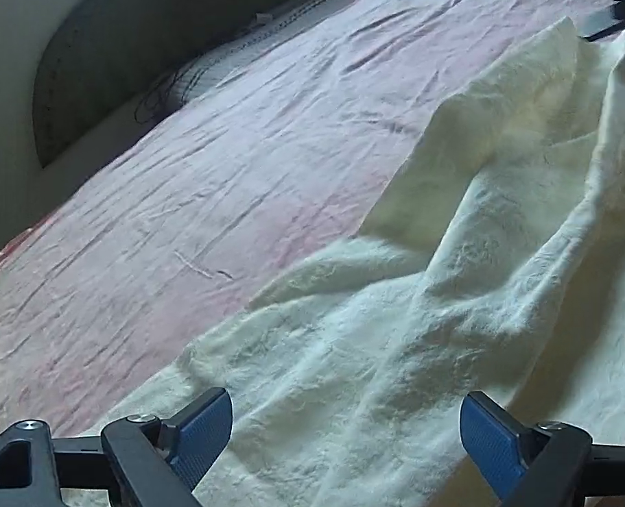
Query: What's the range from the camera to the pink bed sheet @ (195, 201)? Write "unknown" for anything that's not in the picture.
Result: 46 cm
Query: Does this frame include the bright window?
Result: no
